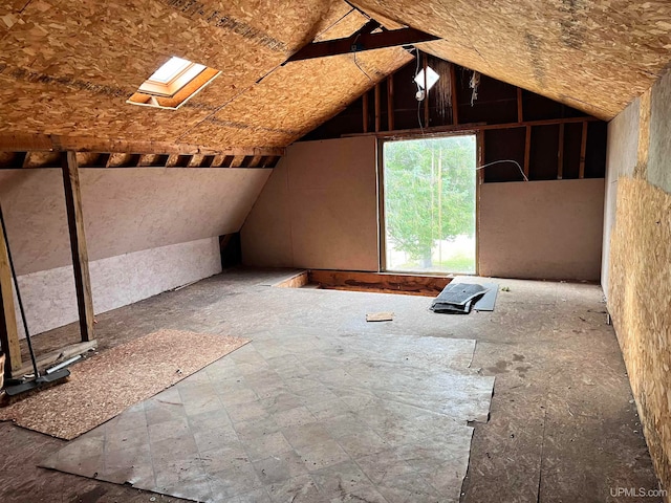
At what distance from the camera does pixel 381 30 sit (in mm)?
5059

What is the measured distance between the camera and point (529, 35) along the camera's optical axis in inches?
108

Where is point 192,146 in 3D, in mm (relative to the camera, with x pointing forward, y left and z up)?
(5566, 1805, 1329)

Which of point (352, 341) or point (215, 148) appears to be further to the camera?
point (215, 148)

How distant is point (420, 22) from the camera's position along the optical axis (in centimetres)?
385

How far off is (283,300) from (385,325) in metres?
1.71

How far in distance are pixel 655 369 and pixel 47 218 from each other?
5412 mm

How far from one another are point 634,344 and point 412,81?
16.3 ft

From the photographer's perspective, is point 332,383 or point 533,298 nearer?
point 332,383

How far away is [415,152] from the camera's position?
703 cm

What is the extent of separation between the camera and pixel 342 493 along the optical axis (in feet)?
7.57

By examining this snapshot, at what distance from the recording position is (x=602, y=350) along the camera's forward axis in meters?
3.91

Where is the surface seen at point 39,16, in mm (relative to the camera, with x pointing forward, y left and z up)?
(2740, 1839, 1461)

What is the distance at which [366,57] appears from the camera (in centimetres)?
568

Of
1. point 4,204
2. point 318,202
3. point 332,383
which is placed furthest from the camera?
point 318,202

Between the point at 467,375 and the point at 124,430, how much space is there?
255cm

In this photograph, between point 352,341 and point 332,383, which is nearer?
point 332,383

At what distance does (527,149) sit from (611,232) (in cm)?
186

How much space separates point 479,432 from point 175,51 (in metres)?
3.70

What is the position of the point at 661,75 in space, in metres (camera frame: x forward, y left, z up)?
(2.43, -1.79, 0.97)

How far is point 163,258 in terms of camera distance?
669cm

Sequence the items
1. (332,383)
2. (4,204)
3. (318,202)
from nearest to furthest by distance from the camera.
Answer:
(332,383)
(4,204)
(318,202)

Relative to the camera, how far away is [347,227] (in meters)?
7.48
